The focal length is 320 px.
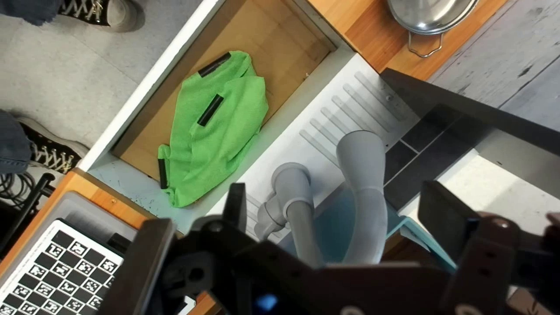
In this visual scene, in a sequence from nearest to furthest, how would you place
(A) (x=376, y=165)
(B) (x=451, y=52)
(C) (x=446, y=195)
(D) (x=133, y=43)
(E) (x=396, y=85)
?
(C) (x=446, y=195)
(A) (x=376, y=165)
(E) (x=396, y=85)
(B) (x=451, y=52)
(D) (x=133, y=43)

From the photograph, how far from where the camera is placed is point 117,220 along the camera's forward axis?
403 millimetres

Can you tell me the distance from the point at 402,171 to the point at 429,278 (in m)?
0.282

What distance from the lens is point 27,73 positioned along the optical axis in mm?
866

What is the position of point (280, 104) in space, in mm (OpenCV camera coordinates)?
(2, -77, 465)

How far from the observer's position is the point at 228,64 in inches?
16.51

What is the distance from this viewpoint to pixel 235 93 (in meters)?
0.419

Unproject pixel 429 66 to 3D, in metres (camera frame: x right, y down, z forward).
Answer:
(0.167, -0.101, 0.357)

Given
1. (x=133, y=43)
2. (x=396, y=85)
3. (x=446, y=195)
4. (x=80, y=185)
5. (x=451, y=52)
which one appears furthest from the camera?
(x=133, y=43)

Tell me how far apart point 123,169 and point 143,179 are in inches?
1.21

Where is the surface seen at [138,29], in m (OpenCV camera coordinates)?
(-0.370, -0.338, 0.844)

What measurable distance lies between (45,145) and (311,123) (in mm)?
826

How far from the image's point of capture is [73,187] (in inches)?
15.31

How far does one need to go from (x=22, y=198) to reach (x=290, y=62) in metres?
0.970

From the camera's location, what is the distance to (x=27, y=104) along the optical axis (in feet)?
2.938

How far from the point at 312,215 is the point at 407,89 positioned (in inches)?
5.98

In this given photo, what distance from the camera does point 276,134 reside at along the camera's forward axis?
15.47 inches

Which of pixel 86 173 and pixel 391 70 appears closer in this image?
pixel 391 70

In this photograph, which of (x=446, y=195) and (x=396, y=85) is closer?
(x=446, y=195)

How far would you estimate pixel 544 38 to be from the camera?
0.274 meters

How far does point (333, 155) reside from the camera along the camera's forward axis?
1.281 feet

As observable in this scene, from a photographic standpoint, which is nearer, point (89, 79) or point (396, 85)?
point (396, 85)

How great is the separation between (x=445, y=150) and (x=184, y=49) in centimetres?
31.4
